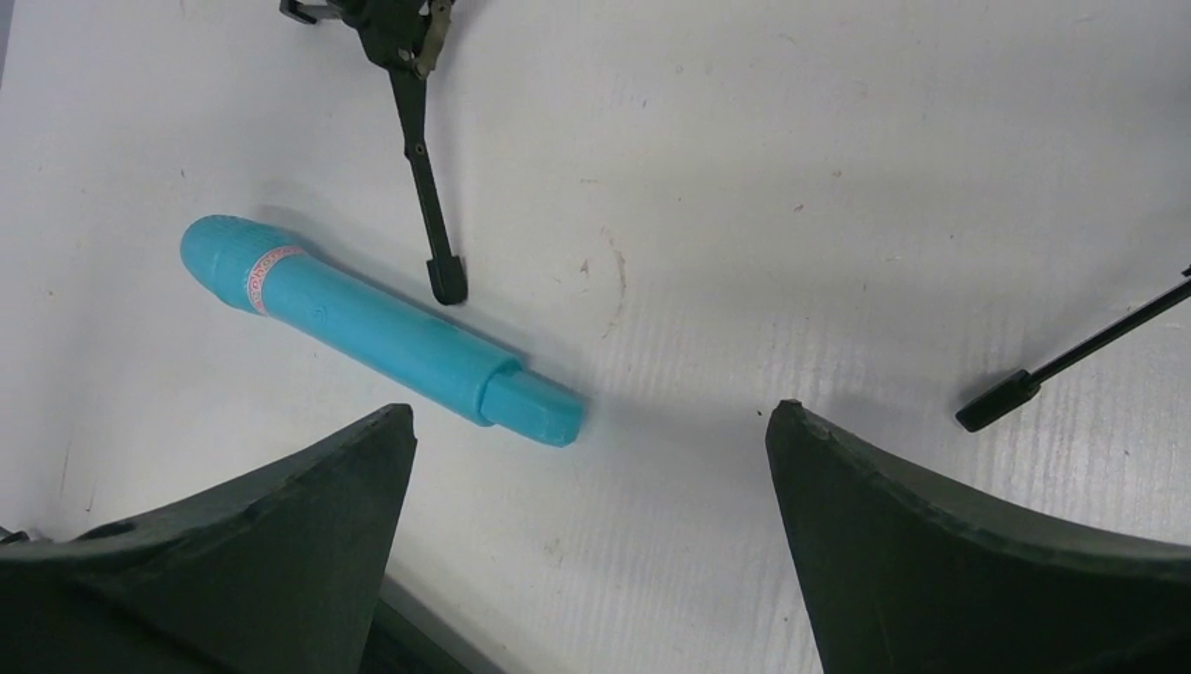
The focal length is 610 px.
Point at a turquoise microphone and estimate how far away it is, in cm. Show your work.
Pixel: (250, 263)
Opposite edges: (366, 364), (397, 300)
Span in pixels = √((397 - 366)² + (364 - 300)²) = 71 px
Actual span ≈ 3.1 cm
Depth = focal length · actual span / span in pixels = 610 · 3.1 / 71 = 26.6 cm
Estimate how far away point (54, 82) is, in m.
0.48
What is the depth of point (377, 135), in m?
0.31
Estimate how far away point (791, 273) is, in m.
0.21
